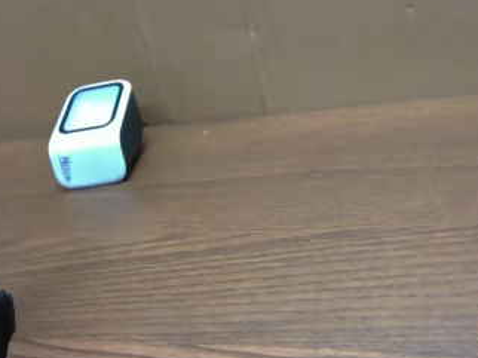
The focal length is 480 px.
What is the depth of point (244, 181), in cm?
51.4
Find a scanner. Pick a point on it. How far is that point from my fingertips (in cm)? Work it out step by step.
Where the fingertips would meet: at (257, 311), depth ≈ 9.5 cm
Scanner: at (97, 135), depth ≈ 55.1 cm
Forward = object depth - fingertip depth = 55.1 - 9.5 = 45.6 cm
Right of the fingertips ≈ -18.4 cm
Down from the fingertips ≈ -3.4 cm
Distance = √(forward² + right² + down²) = √(45.6² + (-18.4)² + (-3.4)²) = 49.3 cm
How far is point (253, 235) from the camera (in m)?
0.427
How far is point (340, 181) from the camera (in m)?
0.476
